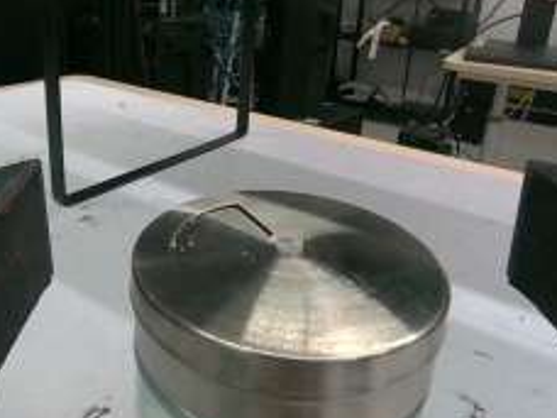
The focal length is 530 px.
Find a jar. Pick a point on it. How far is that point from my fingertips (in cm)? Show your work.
Where the fingertips would meet: pixel (271, 183), depth: about 11.2 cm
Jar: pixel (289, 294), depth: about 7.4 cm
Ahead = object depth - fingertip depth = 7.4 - 11.2 = -3.8 cm
Right of the fingertips: about 0.0 cm
Down from the fingertips: about 1.3 cm
Distance = sqrt(ahead^2 + right^2 + down^2) = sqrt((-3.8)^2 + 0.0^2 + 1.3^2) = 4.0 cm
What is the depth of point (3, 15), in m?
1.888
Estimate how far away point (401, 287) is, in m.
0.078
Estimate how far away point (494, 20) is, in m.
2.851
